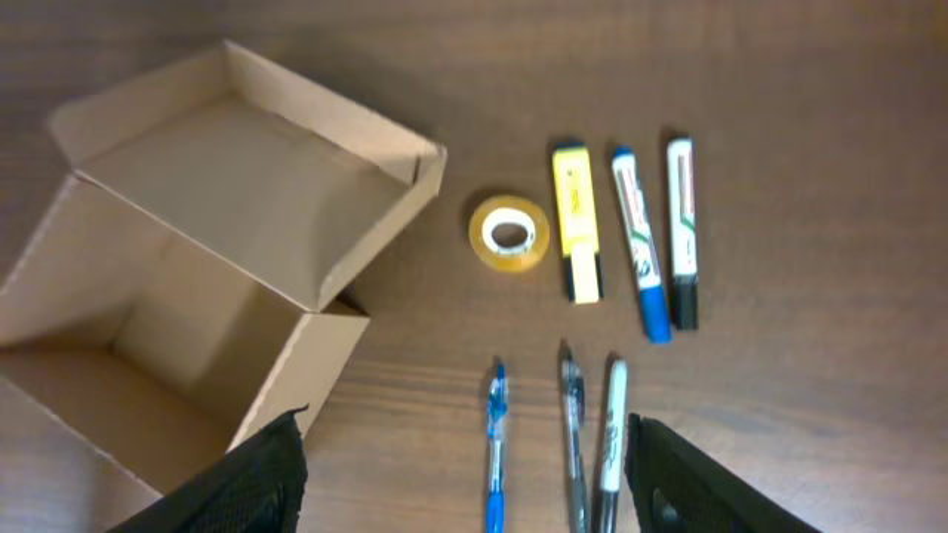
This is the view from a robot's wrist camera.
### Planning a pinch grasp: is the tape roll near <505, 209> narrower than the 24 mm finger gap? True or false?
false

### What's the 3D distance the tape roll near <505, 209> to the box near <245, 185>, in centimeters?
roughly 17.9 cm

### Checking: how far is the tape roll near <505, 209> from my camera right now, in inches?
roughly 13.5 in

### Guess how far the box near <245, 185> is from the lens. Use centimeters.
roughly 32.3 cm

